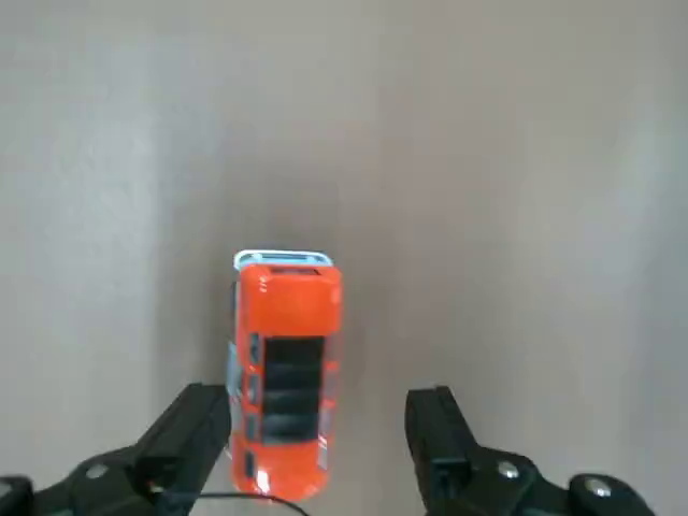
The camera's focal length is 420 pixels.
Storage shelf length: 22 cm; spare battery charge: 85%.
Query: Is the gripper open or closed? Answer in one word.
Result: Open
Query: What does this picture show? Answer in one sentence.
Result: An orange toy vehicle with a dark top panel sits on a plain greyish surface near the two black fingers of a gripper.
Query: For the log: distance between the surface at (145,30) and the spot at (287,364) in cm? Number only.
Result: 17.2
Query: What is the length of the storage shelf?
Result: The storage shelf is 22 cm long.
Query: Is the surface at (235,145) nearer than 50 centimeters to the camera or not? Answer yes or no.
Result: Yes
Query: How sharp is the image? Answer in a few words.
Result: Slightly blurry and soft
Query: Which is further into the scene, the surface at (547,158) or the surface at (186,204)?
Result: surface at (547,158)
